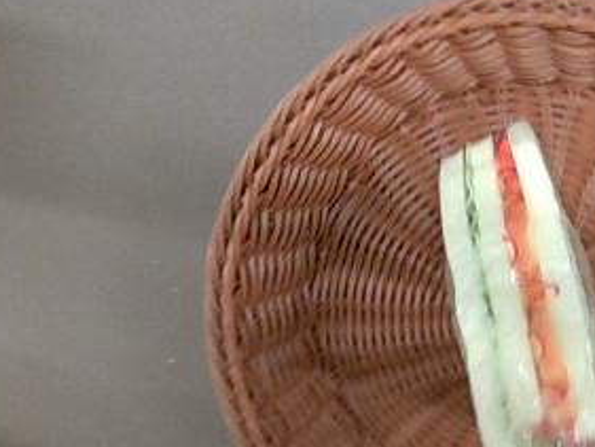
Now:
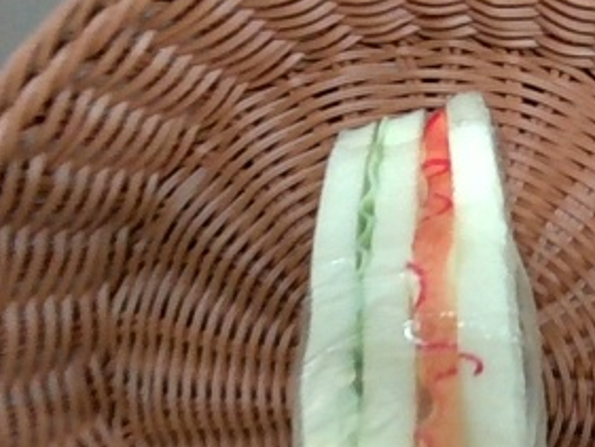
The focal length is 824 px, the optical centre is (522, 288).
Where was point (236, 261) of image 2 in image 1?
[387, 252]
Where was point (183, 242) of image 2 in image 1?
[351, 246]
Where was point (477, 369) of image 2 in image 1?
[556, 292]
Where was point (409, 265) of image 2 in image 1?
[505, 238]
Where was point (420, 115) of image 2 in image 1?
[490, 139]
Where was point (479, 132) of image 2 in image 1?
[531, 146]
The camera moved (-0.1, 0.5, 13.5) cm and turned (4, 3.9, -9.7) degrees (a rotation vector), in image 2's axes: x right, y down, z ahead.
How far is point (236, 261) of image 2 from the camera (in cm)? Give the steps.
Match in image 1: (387, 252)
Lens distortion: small
With the camera's turn undone = (387, 252) rotated by (-4, -3.9, 9.7) degrees = (332, 282)
Shift in x = 332 - 236 = 96 px
Pixels from centre = 332 - 522 = -190 px
Depth = (focal length * move right - pixels from centre * move ahead) / shift = (824 * (-0.1) - (-190) * 13.5) / 96 = (-82.4 - (-2565)) / 96 = 2482.6 / 96 = 25.9 cm
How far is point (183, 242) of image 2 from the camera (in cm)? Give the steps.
Match in image 1: (351, 246)
Lens distortion: small
With the camera's turn undone = (351, 246) rotated by (-4, -3.9, 9.7) degrees = (297, 270)
Shift in x = 297 - 183 = 114 px
Pixels from centre = 297 - 522 = -225 px
Depth = (focal length * move right - pixels from centre * move ahead) / shift = (824 * (-0.1) - (-225) * 13.5) / 114 = (-82.4 - (-3037.5)) / 114 = 2955.1 / 114 = 25.9 cm
